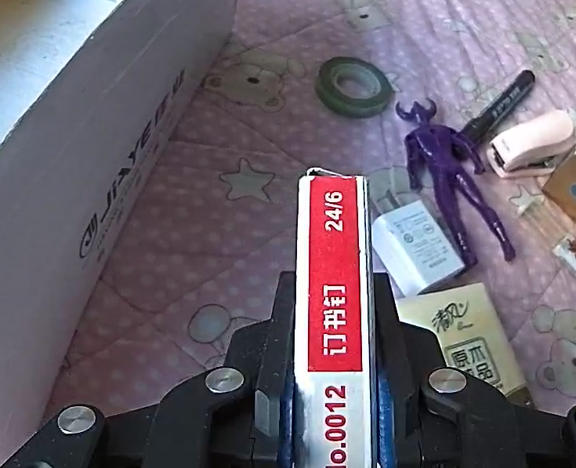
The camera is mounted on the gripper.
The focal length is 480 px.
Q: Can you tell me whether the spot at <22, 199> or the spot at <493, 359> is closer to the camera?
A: The spot at <22, 199>.
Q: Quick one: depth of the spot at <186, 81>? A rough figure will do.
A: ~24 centimeters.
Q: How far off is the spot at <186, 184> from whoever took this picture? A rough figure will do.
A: ~24 centimeters.
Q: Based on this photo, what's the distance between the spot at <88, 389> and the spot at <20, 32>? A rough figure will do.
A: ~24 centimeters.
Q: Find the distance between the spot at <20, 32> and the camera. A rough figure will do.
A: ~27 centimeters.
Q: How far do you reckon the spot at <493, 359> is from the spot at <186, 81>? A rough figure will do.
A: ~20 centimeters.
